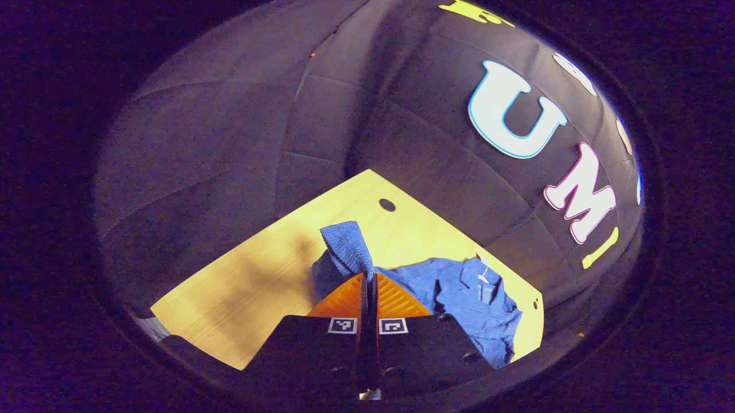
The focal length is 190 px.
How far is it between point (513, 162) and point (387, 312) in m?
0.534

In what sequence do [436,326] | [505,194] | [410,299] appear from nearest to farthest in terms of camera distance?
[436,326], [410,299], [505,194]

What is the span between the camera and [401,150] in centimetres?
51.0

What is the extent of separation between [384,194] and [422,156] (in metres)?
0.174

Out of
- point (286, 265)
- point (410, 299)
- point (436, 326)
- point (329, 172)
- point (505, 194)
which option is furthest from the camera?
point (329, 172)

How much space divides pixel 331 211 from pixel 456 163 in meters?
0.372

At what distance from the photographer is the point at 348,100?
46.5cm

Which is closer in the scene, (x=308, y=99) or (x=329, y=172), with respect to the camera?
(x=308, y=99)

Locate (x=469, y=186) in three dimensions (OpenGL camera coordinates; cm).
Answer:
(30.3, 8.5, -48.4)

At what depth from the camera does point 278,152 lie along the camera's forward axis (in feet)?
1.898

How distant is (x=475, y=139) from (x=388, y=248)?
39.8cm

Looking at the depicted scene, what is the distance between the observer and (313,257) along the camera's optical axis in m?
0.308

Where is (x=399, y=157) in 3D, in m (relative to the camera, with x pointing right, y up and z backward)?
(0.095, 0.187, -0.527)

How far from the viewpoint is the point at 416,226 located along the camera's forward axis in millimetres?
505

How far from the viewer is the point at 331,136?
1.816ft

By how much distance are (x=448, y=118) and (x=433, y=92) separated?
9.2 cm

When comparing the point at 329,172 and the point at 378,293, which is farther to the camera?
the point at 329,172

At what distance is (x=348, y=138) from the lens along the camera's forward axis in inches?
21.78

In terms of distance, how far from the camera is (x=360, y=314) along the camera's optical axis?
0.277 feet

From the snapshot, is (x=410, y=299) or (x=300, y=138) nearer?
(x=410, y=299)

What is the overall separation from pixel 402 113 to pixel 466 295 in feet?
1.831

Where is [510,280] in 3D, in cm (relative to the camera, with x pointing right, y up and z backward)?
(55.5, -30.3, -50.9)

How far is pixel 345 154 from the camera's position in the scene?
60.0 cm
